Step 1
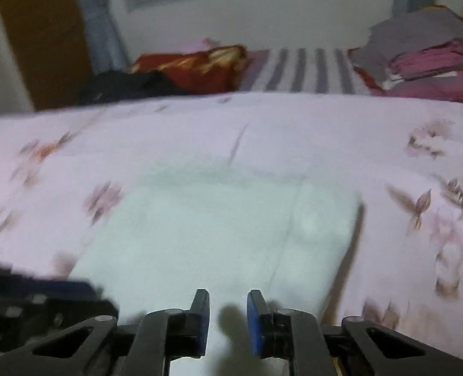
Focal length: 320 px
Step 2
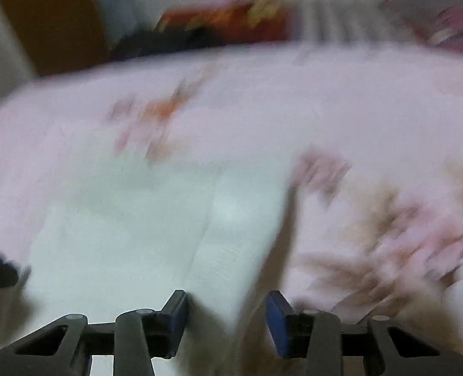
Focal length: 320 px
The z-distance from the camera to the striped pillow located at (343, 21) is 1.2m.
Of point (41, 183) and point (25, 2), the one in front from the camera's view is point (41, 183).
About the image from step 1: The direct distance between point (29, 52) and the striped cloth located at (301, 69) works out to 2.1m.
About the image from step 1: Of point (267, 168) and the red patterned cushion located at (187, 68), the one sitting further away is the red patterned cushion located at (187, 68).
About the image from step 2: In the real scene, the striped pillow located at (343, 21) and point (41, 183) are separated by 1.4m, point to point.
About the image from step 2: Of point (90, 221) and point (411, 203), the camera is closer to point (411, 203).
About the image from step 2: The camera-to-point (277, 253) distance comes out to 0.2m.
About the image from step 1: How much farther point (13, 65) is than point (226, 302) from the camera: 1.9m.
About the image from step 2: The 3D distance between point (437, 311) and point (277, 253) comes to 0.1m.
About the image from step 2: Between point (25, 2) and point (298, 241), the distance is 2.5m.
